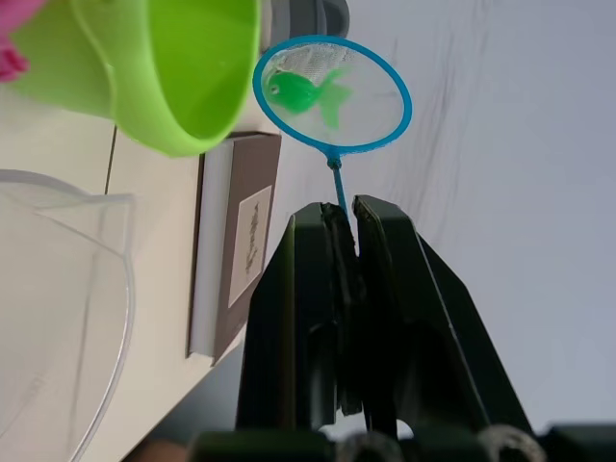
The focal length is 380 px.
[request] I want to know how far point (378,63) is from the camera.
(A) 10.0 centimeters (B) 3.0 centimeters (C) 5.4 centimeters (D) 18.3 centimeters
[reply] (D)
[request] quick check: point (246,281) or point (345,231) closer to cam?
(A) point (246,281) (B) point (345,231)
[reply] (B)
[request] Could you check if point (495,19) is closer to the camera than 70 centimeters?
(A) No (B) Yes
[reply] (B)
